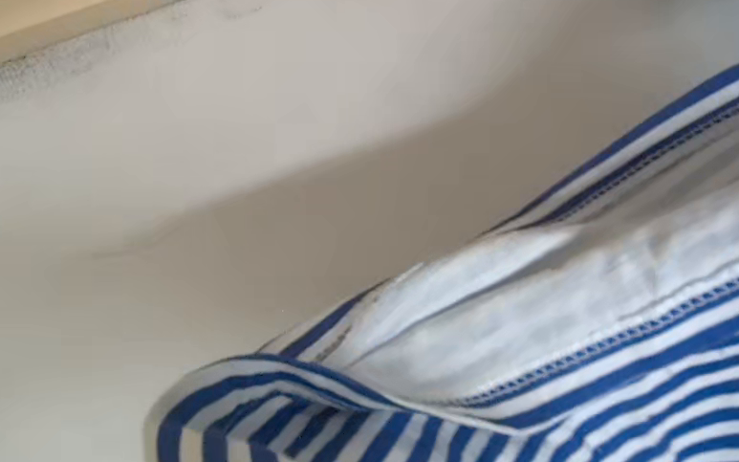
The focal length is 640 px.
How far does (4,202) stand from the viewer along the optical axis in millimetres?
335

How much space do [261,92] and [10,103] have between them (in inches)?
5.92

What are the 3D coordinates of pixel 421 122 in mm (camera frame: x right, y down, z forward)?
(27, -58, 367)

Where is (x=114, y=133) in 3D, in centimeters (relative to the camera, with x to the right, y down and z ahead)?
(-14.9, -5.3, 35.5)

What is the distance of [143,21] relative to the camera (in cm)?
38.7

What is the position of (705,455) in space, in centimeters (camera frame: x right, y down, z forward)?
(9.4, 5.9, 19.6)

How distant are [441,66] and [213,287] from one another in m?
0.180

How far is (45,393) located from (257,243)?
0.124 m

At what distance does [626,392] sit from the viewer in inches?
6.69

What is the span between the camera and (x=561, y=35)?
1.294 feet

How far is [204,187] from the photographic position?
34.4cm

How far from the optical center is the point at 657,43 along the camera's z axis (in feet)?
1.297

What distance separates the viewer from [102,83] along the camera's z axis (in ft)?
1.207

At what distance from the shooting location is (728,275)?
17.3cm

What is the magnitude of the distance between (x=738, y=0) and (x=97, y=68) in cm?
39.2

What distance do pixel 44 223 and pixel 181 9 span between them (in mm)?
153

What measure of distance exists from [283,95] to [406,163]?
82 mm

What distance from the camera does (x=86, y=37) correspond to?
1.250 ft
